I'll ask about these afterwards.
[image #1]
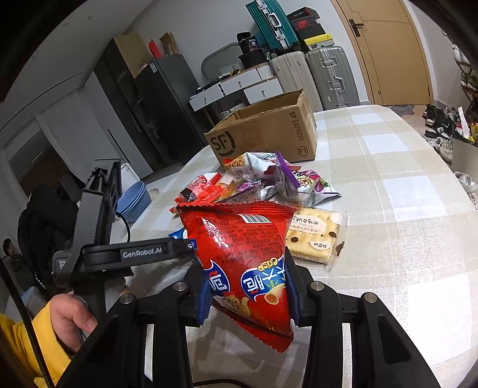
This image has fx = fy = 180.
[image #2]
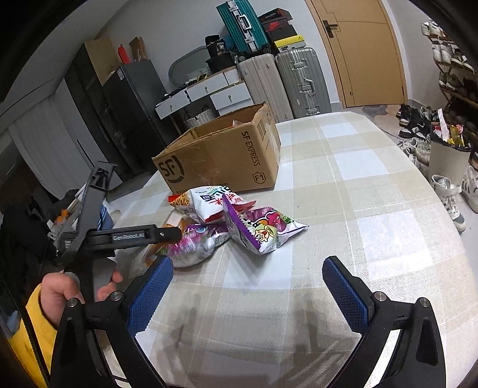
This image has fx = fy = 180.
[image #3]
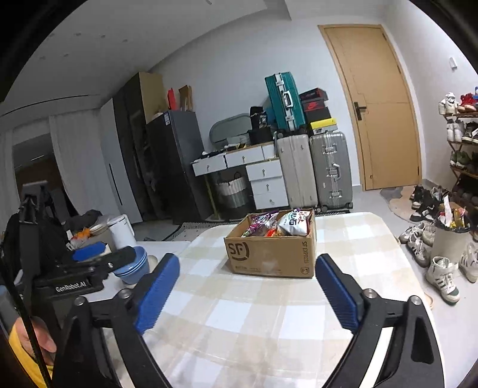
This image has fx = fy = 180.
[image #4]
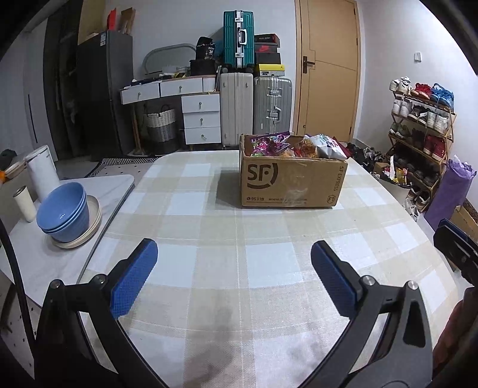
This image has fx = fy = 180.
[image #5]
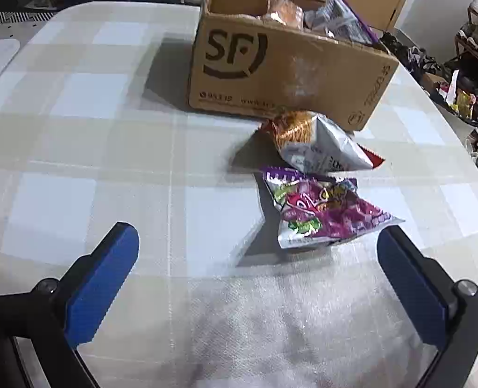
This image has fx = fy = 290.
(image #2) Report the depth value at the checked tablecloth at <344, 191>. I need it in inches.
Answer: 8.5
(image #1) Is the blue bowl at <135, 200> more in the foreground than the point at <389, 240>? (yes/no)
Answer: no
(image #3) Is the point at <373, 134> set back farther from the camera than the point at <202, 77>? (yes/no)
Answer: no
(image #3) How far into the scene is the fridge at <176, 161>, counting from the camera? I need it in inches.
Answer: 82.9
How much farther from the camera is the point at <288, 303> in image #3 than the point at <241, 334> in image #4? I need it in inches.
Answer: 6.5
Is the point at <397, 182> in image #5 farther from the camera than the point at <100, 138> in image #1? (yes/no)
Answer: no
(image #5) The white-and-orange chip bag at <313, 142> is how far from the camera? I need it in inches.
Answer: 9.5
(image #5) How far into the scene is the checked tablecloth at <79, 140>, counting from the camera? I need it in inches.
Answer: 9.6
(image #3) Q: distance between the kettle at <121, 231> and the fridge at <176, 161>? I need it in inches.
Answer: 54.5
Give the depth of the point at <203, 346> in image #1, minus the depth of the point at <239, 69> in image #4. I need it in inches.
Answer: -56.7
